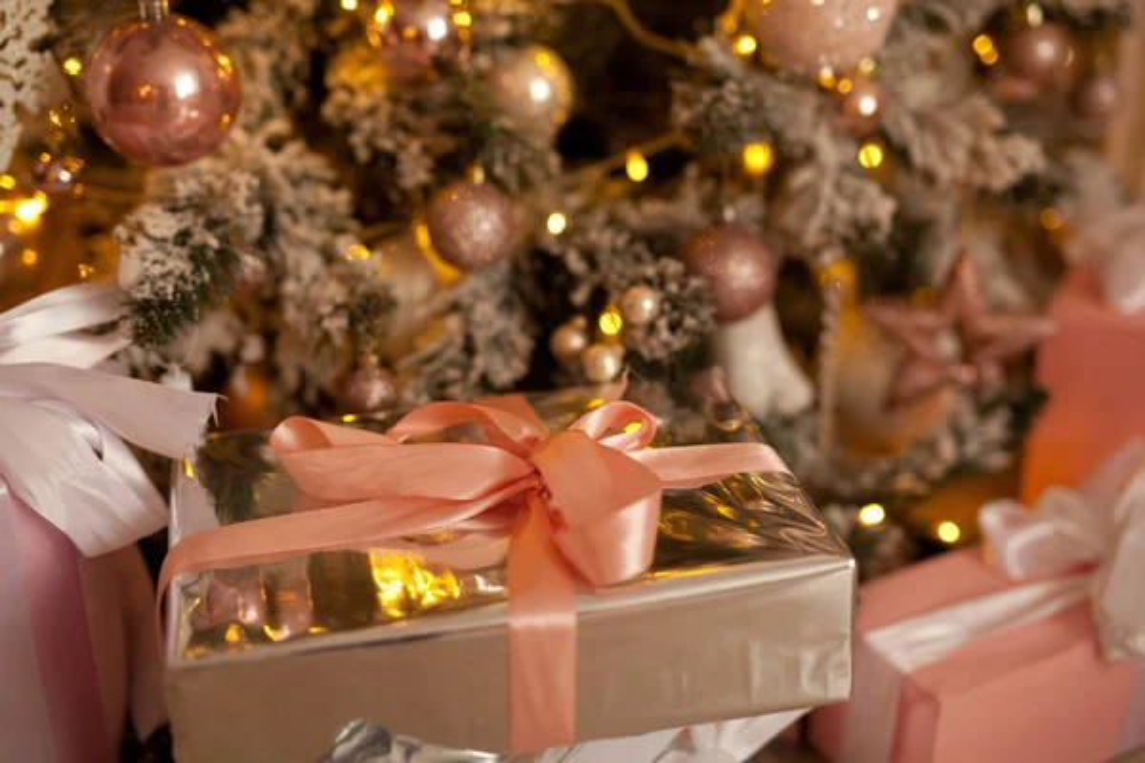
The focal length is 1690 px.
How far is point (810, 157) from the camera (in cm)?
100.7
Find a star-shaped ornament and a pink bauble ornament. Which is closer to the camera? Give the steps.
Star-shaped ornament: pixel (955, 338), depth ≈ 113.7 cm
Pink bauble ornament: pixel (163, 90), depth ≈ 84.5 cm
Depths: 84.5 < 113.7
Closer: pink bauble ornament
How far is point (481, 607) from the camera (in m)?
0.738
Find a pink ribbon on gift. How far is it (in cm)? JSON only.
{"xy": [491, 500], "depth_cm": 78.9}
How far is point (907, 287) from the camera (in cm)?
115.6
